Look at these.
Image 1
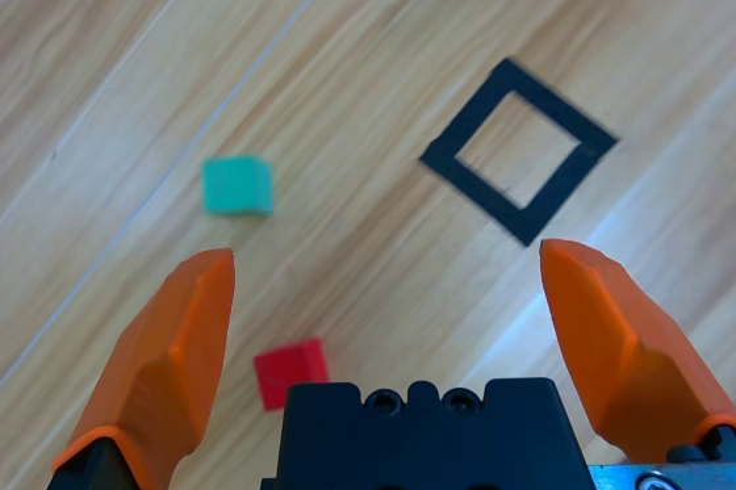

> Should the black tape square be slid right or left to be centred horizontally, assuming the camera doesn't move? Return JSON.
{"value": "left"}
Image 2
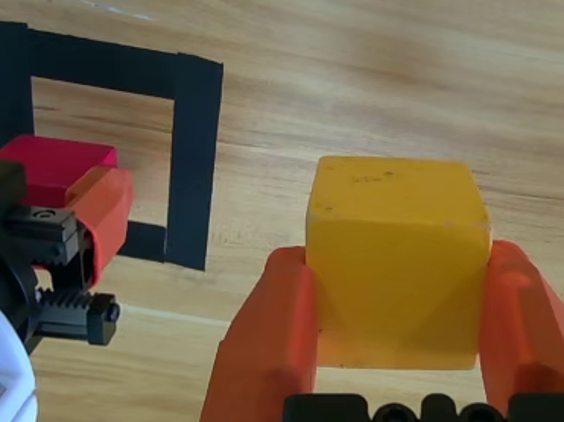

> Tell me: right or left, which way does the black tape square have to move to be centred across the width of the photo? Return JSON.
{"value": "right"}
